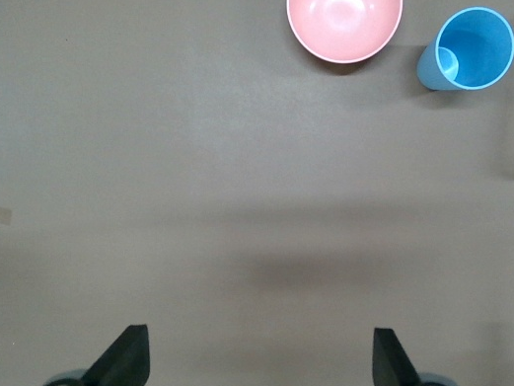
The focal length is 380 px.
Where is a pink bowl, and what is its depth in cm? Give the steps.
Position in the image: (344, 2)
Edge pixels: (287, 10), (401, 10)
Apparent size = 401 - 287 = 114 px
Actual size ~ 13.3 cm
Distance from the camera = focal length * actual size / apparent size = 380 * 13.3 / 114 = 44.3 cm
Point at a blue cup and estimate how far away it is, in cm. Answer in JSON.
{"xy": [470, 54], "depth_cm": 46.6}
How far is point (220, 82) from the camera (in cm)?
50.5
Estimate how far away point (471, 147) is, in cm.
51.3
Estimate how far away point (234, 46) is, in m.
0.499
